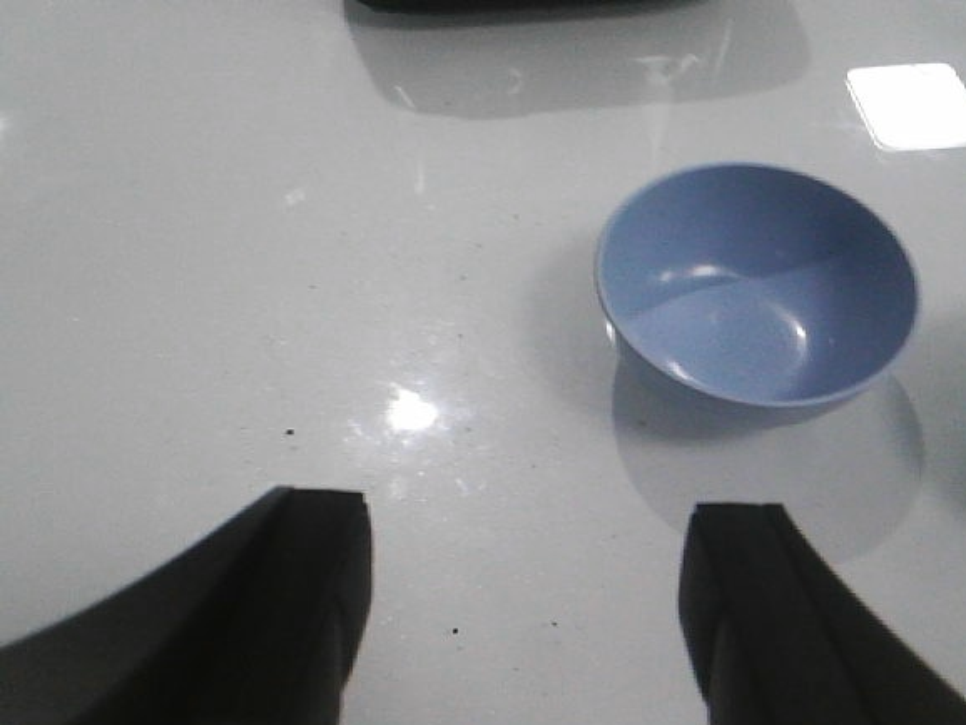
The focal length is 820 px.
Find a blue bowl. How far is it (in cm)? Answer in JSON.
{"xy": [747, 279], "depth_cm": 40.5}
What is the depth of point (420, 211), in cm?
43.9
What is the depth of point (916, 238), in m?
0.429
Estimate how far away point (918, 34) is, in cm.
53.1
